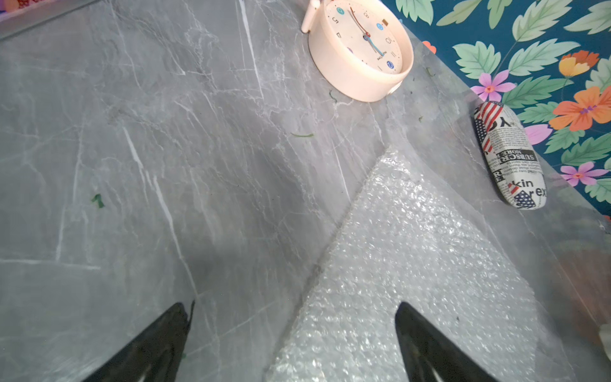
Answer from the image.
Quick sanity check: the bubble wrap at pixel (413,264) more than 11 cm out from the camera?
Answer:
yes
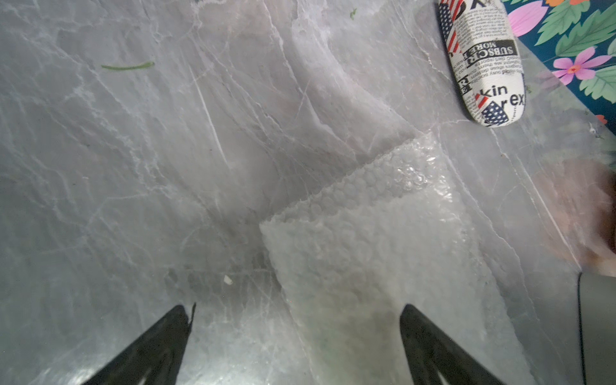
Quick sanity check: the marble table at pixel (100,166) more than 20 cm out from the camera?
Answer:
no
